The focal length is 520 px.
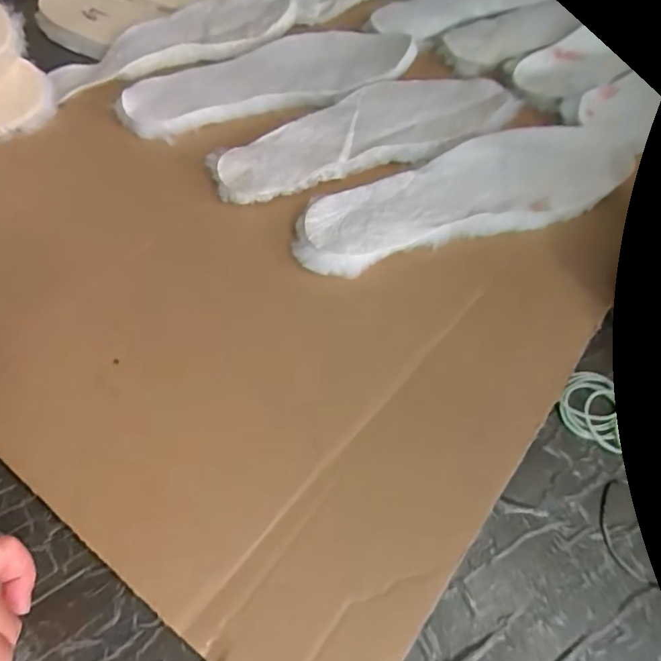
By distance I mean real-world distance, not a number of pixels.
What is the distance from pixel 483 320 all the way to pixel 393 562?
17.7cm

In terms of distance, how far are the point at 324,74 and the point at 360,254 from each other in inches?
8.99

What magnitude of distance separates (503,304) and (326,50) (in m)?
0.327

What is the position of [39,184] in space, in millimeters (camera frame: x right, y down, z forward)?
(-264, -132, 475)

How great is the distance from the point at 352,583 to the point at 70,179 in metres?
0.423

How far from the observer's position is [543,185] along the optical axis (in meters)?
0.417

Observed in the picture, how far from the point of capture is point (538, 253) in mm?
406

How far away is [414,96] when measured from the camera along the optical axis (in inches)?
19.41

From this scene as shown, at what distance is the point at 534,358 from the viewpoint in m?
0.359

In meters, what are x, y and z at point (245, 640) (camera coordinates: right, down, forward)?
(-0.043, 0.157, 0.265)

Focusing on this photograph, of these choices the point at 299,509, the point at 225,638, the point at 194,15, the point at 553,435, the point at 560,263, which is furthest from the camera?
the point at 194,15

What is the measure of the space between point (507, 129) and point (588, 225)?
117 millimetres

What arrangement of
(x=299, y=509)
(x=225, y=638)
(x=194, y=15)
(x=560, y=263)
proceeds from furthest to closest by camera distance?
1. (x=194, y=15)
2. (x=560, y=263)
3. (x=299, y=509)
4. (x=225, y=638)

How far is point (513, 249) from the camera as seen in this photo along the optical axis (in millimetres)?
407

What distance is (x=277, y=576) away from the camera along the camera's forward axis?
282 millimetres

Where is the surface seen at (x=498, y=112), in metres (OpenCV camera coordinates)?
(0.153, -0.198, 0.476)

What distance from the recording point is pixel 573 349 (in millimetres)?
363

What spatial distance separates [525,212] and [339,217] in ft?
0.481

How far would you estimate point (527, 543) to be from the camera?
0.301 meters

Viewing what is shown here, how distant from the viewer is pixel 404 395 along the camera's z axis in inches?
13.46

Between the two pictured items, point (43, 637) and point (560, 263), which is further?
point (560, 263)

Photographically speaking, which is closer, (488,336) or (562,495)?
(562,495)

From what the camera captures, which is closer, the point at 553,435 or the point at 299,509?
the point at 299,509
